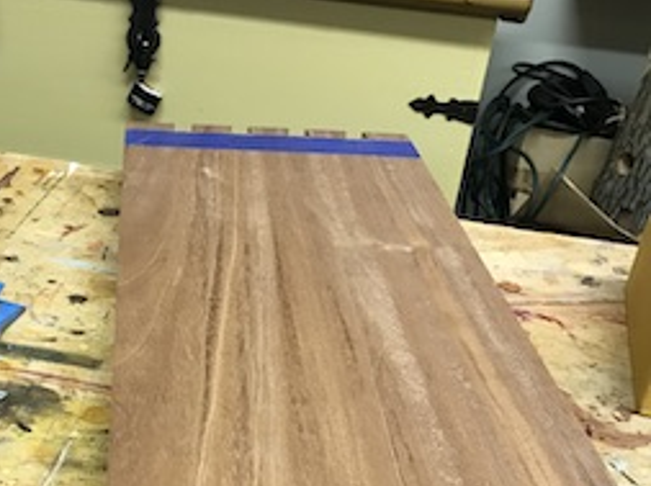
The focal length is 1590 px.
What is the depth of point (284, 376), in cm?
100.7
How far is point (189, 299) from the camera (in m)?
1.087
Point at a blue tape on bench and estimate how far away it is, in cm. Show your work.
Position in the image: (271, 142)
Edges: (127, 137), (418, 153)
Size in the image = √((418 - 127)² + (153 - 137)²) = 291 px
Actual size ≈ 24.8 cm
Distance from the camera = focal length × actual size / size in the image = 1590 × 24.8 / 291 = 135.5 cm
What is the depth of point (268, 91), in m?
1.773
